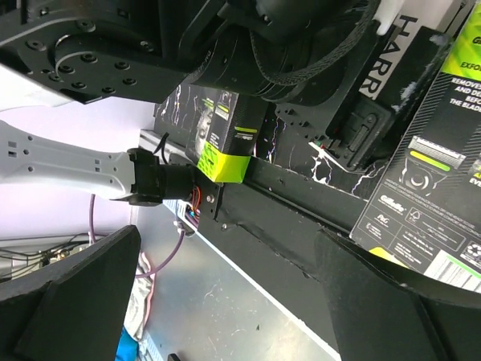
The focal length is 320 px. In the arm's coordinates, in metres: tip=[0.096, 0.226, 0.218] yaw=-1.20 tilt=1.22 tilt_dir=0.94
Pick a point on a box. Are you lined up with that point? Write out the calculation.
Box: at (419, 221)
Where the gripper would land if lowered straight down: (393, 226)
Error right in the picture ≈ 0.019 m
Error up in the picture ≈ 0.004 m
Picture right, in the arm's axes = (cos(yaw), sin(yaw)) = (cos(-1.20), sin(-1.20)) = (0.362, -0.932)
Picture up, in the arm's axes = (-sin(yaw), cos(yaw)) = (0.932, 0.362)
Move = error right · picture right + error up · picture up = 0.019 · (0.362, -0.932) + 0.004 · (0.932, 0.362) = (0.011, -0.016) m
Goal = tip + move = (0.096, 0.226) + (0.011, -0.016) = (0.107, 0.210) m
Length of the move = √(0.011² + (-0.016)²) = 0.019 m
Lined up (within 0.02 m)? 0.019 < 0.02, so yes
